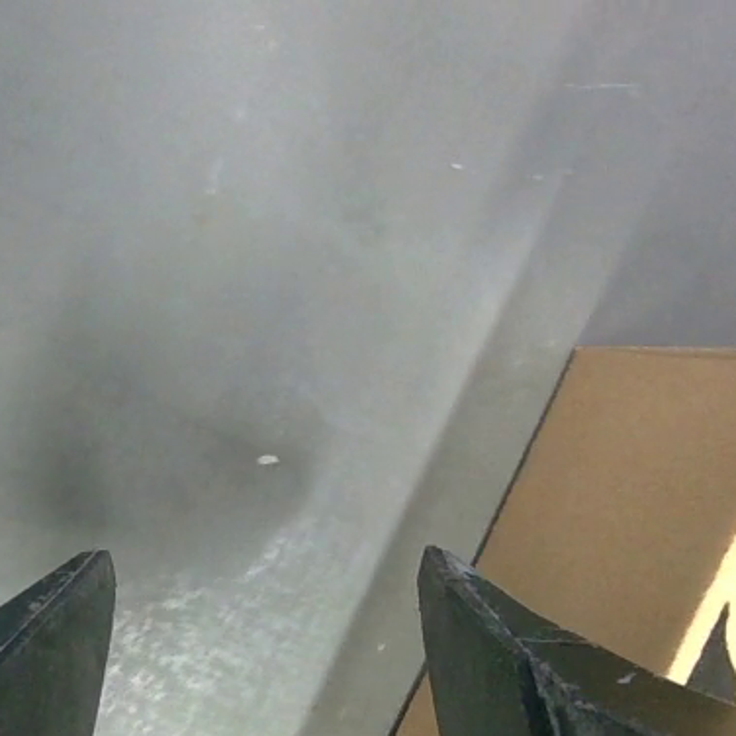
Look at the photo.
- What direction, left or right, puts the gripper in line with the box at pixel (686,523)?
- right
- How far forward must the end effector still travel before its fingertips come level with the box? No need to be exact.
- 0.01 meters
